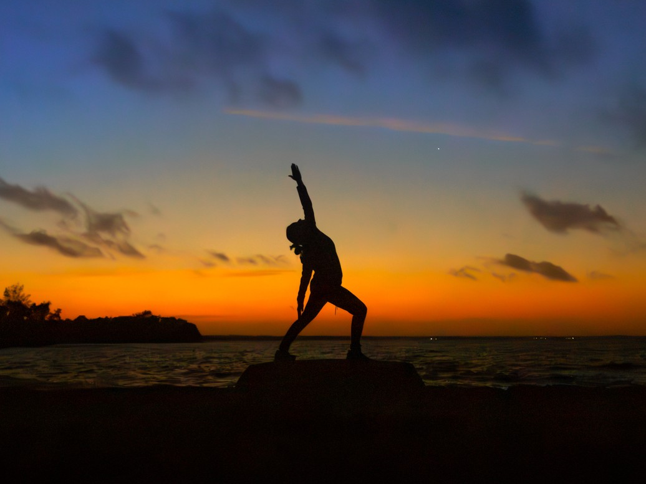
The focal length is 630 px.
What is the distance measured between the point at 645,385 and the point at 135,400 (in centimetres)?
1192

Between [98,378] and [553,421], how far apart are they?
13.4m

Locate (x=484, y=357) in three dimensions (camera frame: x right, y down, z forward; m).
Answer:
(9.09, 6.49, 35.53)

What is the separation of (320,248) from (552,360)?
22.3 meters

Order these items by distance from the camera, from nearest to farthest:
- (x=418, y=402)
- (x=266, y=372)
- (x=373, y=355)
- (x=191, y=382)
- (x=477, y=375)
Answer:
(x=418, y=402) < (x=266, y=372) < (x=191, y=382) < (x=477, y=375) < (x=373, y=355)

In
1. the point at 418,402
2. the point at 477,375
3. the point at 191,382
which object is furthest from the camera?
the point at 477,375

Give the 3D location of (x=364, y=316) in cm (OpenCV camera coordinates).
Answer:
(71, 128, 1078)

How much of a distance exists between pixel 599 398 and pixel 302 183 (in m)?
5.47

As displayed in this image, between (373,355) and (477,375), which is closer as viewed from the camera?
(477,375)

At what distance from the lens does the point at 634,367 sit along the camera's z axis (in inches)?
892

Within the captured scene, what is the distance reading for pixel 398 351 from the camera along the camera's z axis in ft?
182

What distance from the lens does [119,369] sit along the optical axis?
22.7 meters

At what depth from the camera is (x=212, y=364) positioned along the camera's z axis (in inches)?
1128

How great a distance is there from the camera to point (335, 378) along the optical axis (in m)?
9.46

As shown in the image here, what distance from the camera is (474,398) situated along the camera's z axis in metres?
8.83

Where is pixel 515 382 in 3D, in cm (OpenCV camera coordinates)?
(503, 368, 1651)

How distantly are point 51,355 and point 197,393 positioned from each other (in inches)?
1446

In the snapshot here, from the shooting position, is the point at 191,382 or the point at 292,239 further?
the point at 191,382

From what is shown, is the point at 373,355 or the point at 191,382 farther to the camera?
the point at 373,355

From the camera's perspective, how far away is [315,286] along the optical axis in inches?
418

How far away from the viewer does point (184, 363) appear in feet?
92.1

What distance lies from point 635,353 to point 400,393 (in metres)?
38.1

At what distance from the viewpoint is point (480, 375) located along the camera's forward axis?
18.9 metres
